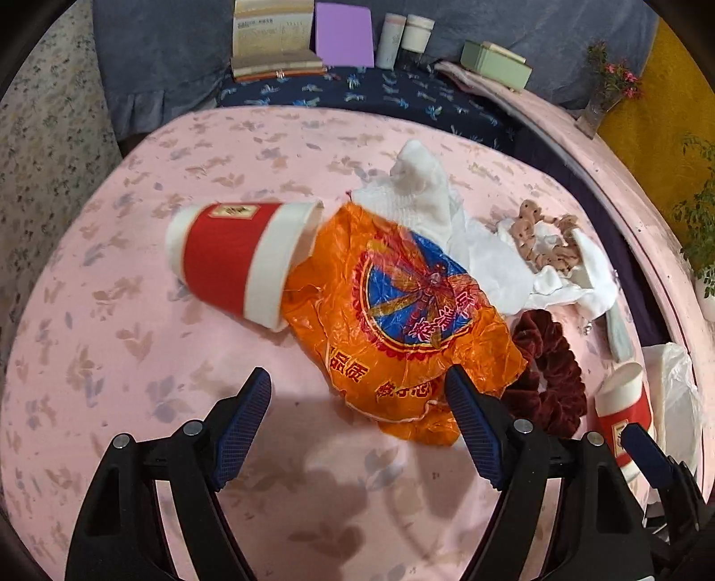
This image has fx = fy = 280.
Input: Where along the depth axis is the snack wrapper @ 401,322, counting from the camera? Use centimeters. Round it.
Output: 13 cm
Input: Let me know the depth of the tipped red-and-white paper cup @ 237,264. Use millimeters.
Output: 125 mm
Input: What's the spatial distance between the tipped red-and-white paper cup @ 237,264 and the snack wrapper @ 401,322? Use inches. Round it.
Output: 3 in
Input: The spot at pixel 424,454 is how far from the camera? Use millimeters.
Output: 129 mm
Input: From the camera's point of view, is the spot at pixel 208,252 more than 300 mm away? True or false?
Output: false
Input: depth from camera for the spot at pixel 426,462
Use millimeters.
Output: 127 mm
